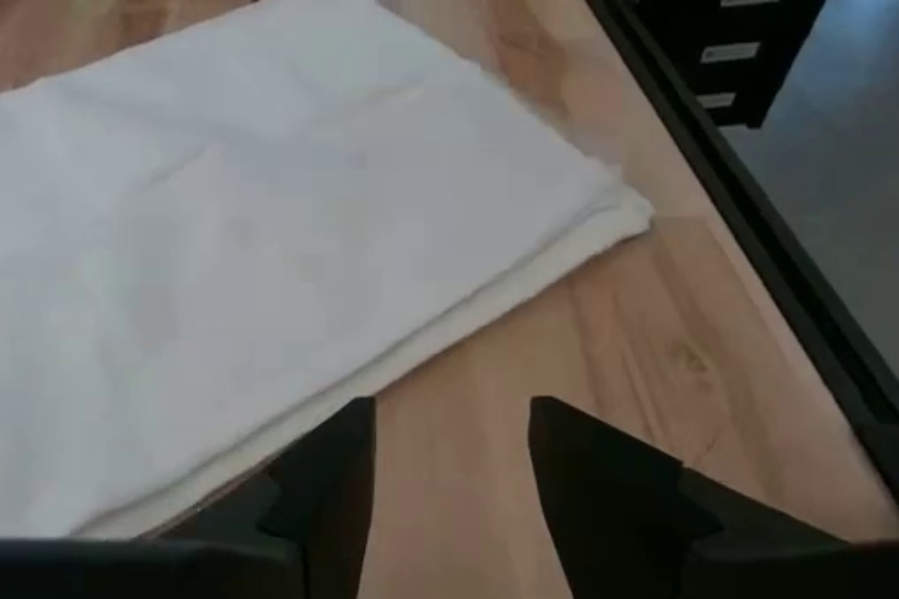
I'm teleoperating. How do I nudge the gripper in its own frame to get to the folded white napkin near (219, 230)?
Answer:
Left by 78 mm / up by 15 mm / forward by 115 mm
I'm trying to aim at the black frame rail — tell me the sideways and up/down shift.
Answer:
Right by 117 mm / up by 23 mm
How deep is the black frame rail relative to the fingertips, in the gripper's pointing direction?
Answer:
112 mm
